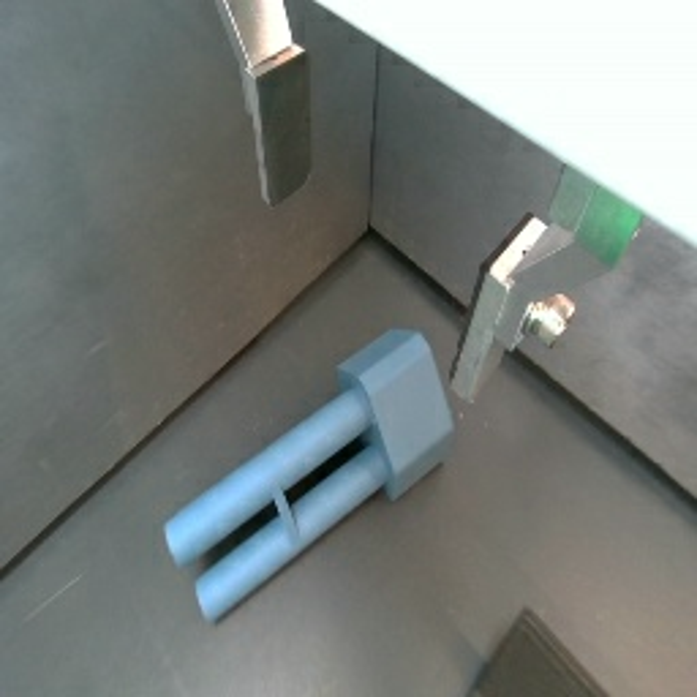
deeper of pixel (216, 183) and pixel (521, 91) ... Pixel (216, 183)
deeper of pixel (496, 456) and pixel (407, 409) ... Pixel (496, 456)
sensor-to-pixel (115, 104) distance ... 10 inches
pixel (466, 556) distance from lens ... 9 inches
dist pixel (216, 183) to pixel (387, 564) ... 8 inches
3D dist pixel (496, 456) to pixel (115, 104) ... 11 inches
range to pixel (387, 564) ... 9 inches
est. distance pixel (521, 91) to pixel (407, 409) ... 7 inches
